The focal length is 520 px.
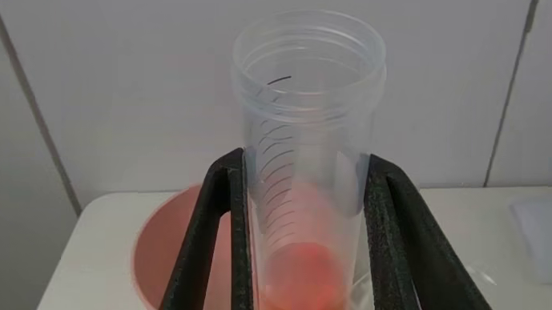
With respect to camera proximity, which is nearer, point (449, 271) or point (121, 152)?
point (449, 271)

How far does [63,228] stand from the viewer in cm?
55.8

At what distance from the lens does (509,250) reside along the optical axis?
42.8 centimetres

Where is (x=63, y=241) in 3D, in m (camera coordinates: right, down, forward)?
(-0.242, 0.099, 0.575)

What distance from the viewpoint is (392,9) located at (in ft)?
1.285

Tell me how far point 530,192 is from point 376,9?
23.1 cm

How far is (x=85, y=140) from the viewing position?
472 mm

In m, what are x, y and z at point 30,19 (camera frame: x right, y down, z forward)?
(-0.188, -0.104, 0.396)

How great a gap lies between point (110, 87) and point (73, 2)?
0.075 meters

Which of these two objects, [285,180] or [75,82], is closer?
[285,180]

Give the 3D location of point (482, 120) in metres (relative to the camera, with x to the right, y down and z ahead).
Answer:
(0.179, -0.029, 0.455)

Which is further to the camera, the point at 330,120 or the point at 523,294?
the point at 523,294

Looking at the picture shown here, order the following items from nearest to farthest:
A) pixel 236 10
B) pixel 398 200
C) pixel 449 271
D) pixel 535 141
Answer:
pixel 449 271 → pixel 398 200 → pixel 236 10 → pixel 535 141

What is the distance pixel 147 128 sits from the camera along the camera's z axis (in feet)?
1.512

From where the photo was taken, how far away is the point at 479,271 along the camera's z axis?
16.32 inches

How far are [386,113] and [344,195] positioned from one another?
346mm

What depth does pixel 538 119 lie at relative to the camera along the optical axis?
0.453m

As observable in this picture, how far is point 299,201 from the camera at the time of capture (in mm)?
116

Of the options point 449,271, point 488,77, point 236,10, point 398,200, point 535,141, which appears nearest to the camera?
point 449,271

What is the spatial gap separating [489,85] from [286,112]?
1.233ft

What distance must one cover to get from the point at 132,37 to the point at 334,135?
33.5 cm

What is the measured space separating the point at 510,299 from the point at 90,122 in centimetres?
37.7

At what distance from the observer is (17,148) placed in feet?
1.587
